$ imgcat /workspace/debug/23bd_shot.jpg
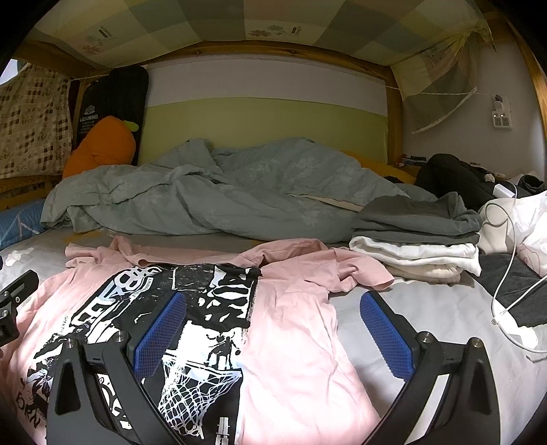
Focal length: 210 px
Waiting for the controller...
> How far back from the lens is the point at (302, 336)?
The depth is 18.3 cm.
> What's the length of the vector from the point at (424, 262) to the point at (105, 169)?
They're about 104.3 cm apart.
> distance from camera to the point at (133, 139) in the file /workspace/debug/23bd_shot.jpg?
The camera is 84.9 cm from the point at (133, 139) in the file /workspace/debug/23bd_shot.jpg.
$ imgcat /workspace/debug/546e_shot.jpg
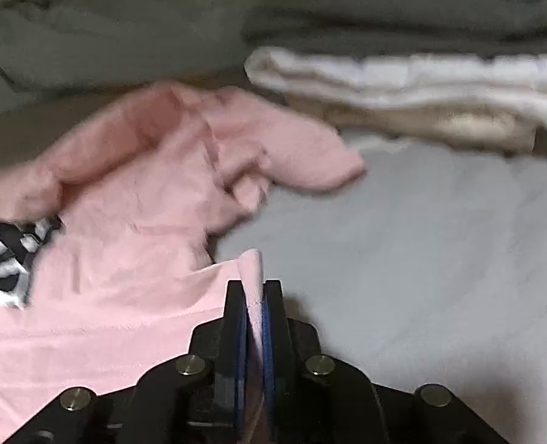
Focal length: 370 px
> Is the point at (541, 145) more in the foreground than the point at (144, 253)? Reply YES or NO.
NO
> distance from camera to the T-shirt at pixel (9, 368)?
Looks like 14.3 cm.
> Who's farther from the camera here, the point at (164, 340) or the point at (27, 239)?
It would be the point at (27, 239).
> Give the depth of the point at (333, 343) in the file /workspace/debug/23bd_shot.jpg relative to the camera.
Close to 17.1 cm.
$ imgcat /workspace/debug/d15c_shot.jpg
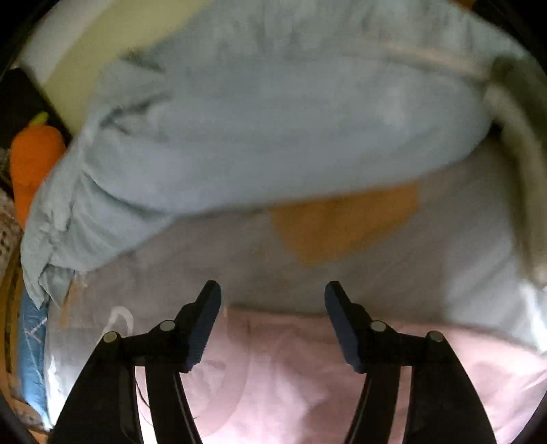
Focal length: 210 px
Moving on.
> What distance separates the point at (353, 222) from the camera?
It's about 15.7 cm away.
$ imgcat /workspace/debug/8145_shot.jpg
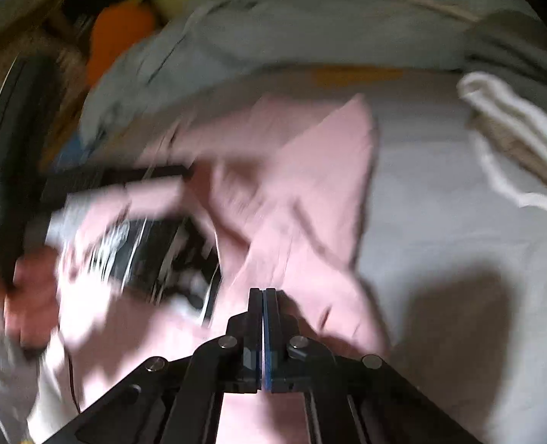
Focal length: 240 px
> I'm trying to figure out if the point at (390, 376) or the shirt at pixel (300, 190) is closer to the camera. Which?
Should be the point at (390, 376).
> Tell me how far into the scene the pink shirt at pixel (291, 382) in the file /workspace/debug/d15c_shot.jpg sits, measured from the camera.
About 11.2 cm.
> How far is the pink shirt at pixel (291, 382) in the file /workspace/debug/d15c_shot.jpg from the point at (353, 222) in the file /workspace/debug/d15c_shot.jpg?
It comes to 12.7 cm.
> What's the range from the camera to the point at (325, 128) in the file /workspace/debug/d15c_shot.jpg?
13.7 cm from the camera.
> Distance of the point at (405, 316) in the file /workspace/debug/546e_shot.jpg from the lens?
Roughly 15.3 cm.
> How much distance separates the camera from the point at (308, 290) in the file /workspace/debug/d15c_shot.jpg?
That's 14.3 cm.
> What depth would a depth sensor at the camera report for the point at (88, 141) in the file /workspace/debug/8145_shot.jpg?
Roughly 60.4 cm.
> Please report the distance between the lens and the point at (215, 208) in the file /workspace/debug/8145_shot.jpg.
17.4 cm, roughly.
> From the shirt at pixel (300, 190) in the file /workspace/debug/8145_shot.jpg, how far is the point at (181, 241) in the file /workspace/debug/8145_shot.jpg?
Around 10.7 cm, point to point.
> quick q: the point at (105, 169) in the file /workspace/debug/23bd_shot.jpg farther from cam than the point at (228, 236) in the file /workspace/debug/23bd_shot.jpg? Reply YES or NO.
YES
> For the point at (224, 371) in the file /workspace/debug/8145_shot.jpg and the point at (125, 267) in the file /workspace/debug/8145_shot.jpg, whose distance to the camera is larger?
The point at (125, 267) in the file /workspace/debug/8145_shot.jpg is further.
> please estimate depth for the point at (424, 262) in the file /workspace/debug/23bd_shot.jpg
That's 26.0 cm.
